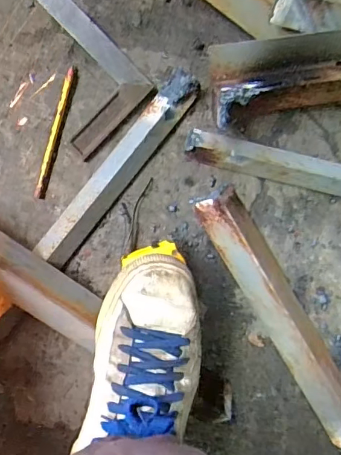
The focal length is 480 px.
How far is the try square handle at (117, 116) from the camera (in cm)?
50.8
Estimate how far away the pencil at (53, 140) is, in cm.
50.1
